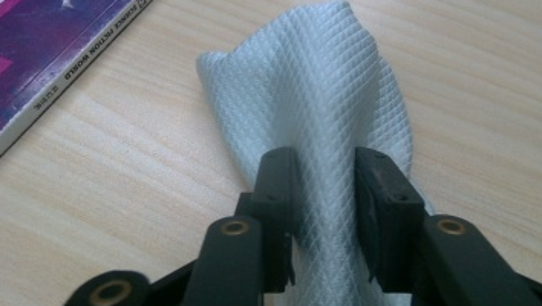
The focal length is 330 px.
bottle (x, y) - no bottle in view
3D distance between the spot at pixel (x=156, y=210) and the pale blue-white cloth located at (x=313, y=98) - 8 centimeters
